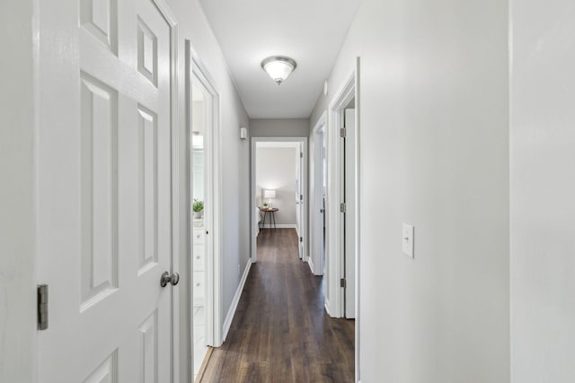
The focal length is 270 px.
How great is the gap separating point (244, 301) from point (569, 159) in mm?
3165

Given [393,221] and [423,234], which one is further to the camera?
[393,221]

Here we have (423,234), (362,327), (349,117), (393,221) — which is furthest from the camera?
(349,117)

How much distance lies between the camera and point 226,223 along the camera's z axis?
257 cm

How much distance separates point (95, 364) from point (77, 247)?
0.34m

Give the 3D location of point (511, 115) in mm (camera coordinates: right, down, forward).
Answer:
(337, -115, 412)

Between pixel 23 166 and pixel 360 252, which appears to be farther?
pixel 360 252

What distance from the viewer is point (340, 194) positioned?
2684mm

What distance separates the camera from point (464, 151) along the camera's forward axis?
75 cm

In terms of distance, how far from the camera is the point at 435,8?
2.90ft

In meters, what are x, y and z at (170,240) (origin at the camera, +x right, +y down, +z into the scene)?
(-0.54, 0.23, 1.25)

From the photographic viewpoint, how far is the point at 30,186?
1.74 feet

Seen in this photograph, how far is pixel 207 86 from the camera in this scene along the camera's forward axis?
205 centimetres

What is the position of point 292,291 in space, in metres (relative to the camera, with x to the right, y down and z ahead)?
(0.06, 1.25, 3.40)

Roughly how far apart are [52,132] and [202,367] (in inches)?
76.1

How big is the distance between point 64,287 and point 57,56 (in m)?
0.52

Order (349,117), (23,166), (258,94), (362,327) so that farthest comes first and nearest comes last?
(258,94)
(349,117)
(362,327)
(23,166)

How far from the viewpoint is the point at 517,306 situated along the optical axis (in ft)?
1.33

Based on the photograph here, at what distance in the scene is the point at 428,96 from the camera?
94 cm

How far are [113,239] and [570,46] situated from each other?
3.44 ft

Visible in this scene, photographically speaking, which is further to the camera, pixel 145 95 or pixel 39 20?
pixel 145 95

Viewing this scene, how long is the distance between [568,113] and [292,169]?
821cm

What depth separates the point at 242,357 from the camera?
210cm
